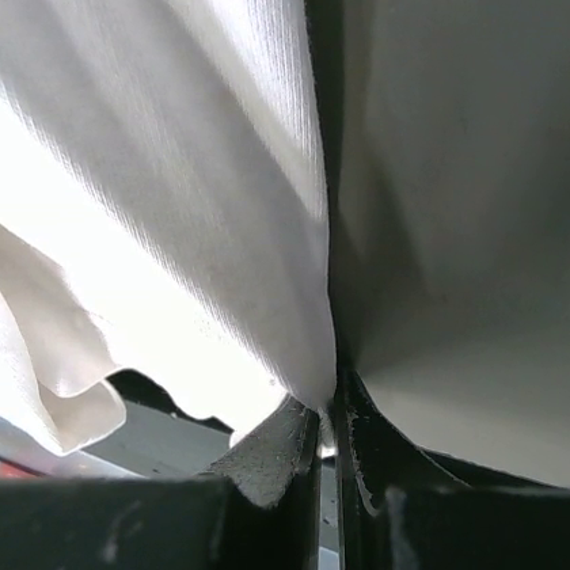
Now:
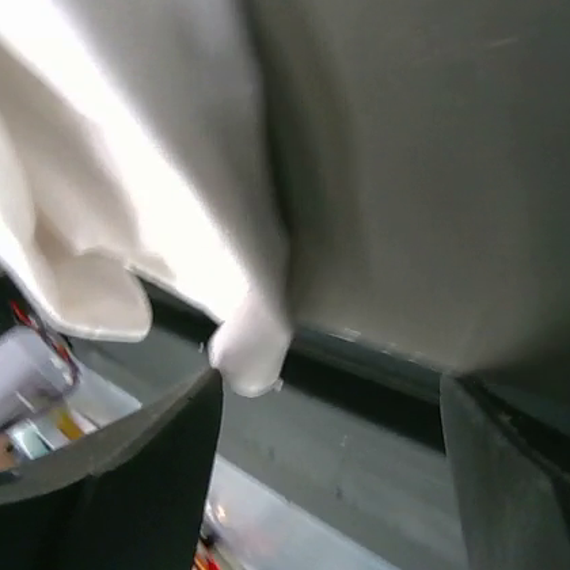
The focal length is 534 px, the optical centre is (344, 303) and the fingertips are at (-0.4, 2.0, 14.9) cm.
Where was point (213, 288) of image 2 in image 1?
[230, 410]
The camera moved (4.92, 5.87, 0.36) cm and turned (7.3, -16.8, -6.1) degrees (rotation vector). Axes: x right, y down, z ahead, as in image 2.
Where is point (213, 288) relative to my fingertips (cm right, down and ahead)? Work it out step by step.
Match in image 1: (230, 410)
Lens distortion: small
With the camera's turn undone = (230, 410) rotated by (-7.3, 16.8, 6.1) degrees = (373, 475)
Parallax in y = 475 - 288 = 187 px
Pixels from centre = 475 - 303 = 172 px
Depth = (focal length * move down - pixels from centre * move ahead) / parallax = (534 * 5.87 - 172 * 0.36) / 187 = (3134.58 - 61.92) / 187 = 3072.66 / 187 = 16.4 cm
Right of the camera = (x - centre x) * depth / focal length = (213 - 344) * 16.4 / 534 = -4.0 cm
Down from the camera = (y - centre y) * depth / focal length = (288 - 303) * 16.4 / 534 = -0.5 cm
From the fingertips = (right, down, depth) - fingertips = (-4.0, -0.5, 16.4) - (-0.4, 2.0, 14.9) = (-3.6, -2.5, 1.5) cm
Would closing now pinch that exact spot? no
